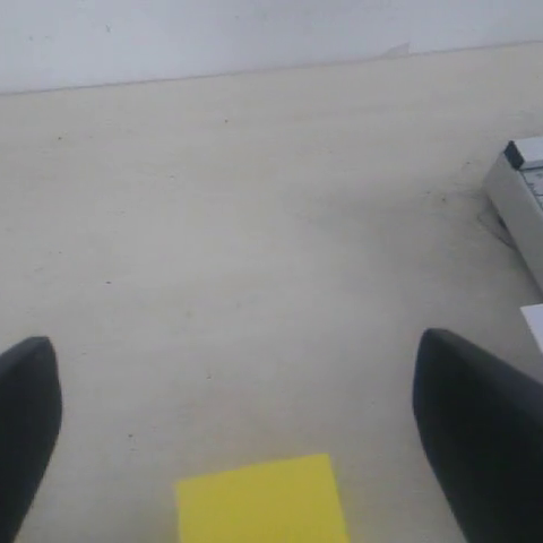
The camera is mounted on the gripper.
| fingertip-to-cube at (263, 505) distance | 4.2 inches |
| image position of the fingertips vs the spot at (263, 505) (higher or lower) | higher |
